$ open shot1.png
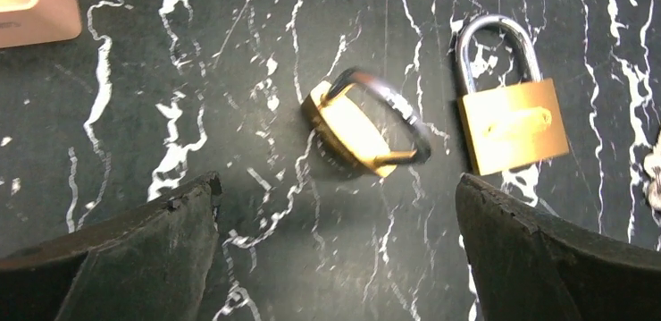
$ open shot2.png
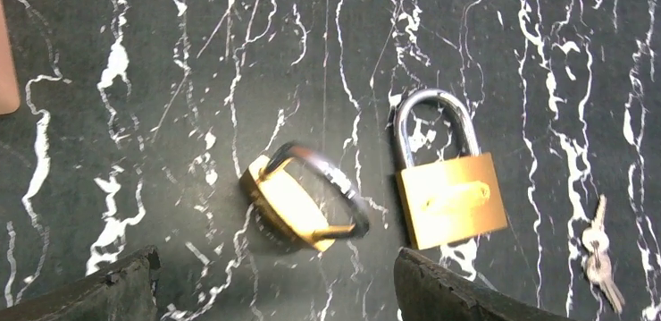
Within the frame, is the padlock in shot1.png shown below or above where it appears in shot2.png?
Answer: above
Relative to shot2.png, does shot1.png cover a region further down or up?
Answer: down
